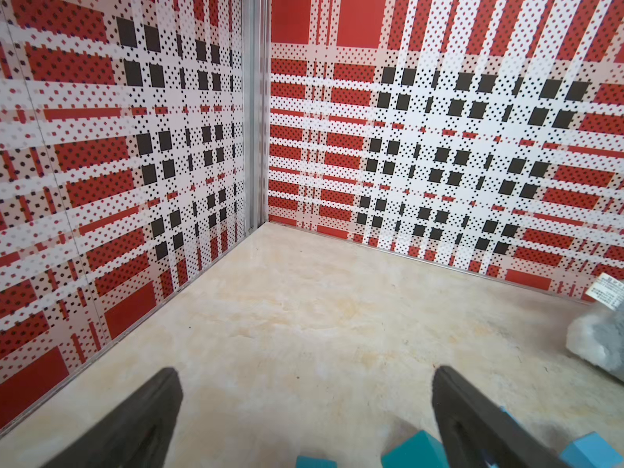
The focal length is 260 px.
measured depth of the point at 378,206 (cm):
51.8
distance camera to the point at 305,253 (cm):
45.7
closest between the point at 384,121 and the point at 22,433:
point at 22,433
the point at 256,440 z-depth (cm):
20.7
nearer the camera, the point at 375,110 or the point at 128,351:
point at 128,351
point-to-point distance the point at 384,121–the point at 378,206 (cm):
14.6
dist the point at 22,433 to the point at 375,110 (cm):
53.3
